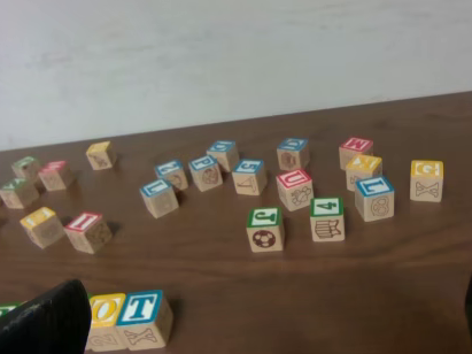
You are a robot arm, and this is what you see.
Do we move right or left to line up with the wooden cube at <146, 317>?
Left
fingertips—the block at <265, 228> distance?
24.3 centimeters
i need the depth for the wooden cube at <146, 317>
26.7 centimeters
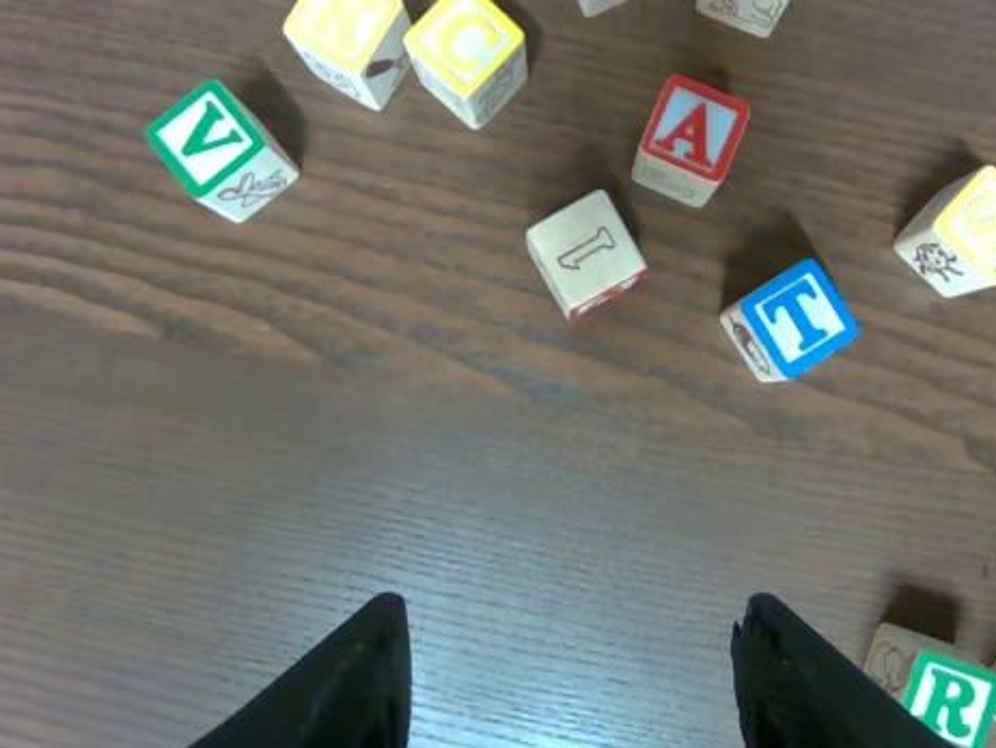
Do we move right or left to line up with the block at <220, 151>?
Left
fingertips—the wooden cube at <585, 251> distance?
15.3 centimeters
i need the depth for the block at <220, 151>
22.6 centimeters
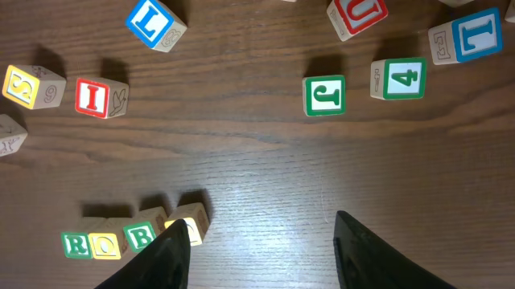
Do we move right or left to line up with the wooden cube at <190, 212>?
Left
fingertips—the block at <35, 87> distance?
24.5 centimeters
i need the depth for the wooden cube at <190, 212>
24.9 centimeters
